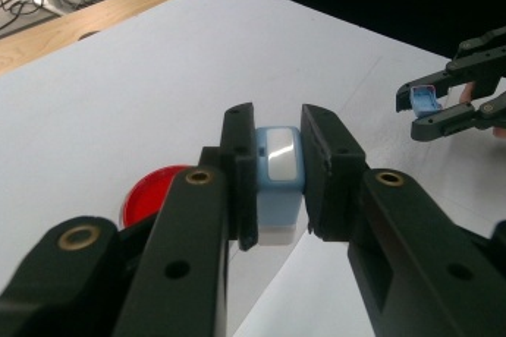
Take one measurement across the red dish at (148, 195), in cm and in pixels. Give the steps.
Actual size ~ 5.9 cm
Opposite edges: (123, 221), (180, 164)
Size in pixels = sqrt((180 - 123)**2 + (221 - 164)**2) = 81 px
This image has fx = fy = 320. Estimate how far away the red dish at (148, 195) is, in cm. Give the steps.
Distance = focal length * actual size / size in pixels = 320 * 5.9 / 81 = 23.3 cm
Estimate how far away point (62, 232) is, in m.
0.061
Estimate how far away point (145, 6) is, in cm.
47.2
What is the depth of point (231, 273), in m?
0.210
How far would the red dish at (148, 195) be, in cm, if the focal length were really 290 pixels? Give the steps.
Distance = focal length * actual size / size in pixels = 290 * 5.9 / 81 = 21.1 cm
